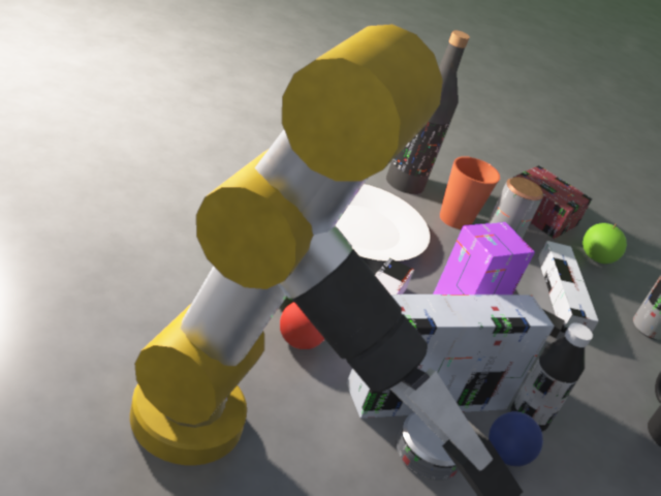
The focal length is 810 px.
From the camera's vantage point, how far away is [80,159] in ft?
4.270

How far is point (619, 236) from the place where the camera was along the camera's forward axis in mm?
1438

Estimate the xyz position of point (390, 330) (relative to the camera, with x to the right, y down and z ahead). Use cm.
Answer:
(5.5, 7.4, 73.0)

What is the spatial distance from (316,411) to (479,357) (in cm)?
21.4

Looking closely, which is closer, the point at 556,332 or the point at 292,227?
the point at 292,227

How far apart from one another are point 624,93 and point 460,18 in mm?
527

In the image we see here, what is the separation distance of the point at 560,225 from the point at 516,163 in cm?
27.2

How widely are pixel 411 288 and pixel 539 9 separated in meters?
1.781

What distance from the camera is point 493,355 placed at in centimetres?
101.0

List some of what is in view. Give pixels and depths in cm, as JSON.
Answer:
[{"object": "can", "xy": [517, 205], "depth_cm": 135.5}, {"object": "box", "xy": [556, 203], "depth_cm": 147.9}, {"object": "bottle", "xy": [554, 376], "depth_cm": 102.2}, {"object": "block", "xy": [489, 475], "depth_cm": 76.8}]

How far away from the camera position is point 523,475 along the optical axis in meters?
1.009

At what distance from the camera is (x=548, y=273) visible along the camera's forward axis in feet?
4.501

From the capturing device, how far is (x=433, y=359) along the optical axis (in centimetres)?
97.9

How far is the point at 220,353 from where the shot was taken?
2.676 ft

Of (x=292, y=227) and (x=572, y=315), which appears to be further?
(x=572, y=315)

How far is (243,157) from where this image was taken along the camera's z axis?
4.727ft

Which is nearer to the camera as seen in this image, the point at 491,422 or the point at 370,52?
the point at 370,52

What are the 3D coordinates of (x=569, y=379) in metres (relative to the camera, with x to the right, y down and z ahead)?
(0.303, 0.167, 1.020)
